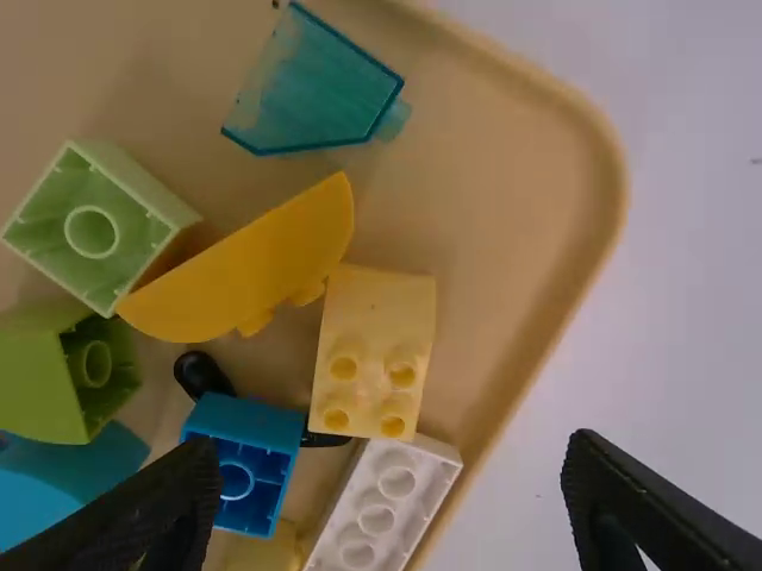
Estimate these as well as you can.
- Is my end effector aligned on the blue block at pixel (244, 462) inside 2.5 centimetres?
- No
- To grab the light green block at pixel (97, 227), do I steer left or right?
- Left, I think.
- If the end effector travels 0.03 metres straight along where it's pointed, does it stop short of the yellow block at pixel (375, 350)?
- Yes
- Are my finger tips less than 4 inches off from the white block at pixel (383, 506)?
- Yes
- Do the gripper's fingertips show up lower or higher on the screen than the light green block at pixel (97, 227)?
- The gripper's fingertips are lower in the image.
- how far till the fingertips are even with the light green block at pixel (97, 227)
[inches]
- 1.7 inches or so.
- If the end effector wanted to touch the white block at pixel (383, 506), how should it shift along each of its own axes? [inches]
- Move the gripper 0.1 inches left, 2.5 inches down and 1.5 inches forward.
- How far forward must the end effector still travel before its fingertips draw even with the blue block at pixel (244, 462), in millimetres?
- 26 millimetres ahead.
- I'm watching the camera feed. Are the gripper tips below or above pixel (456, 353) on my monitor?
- In the image, the gripper tips are below pixel (456, 353).
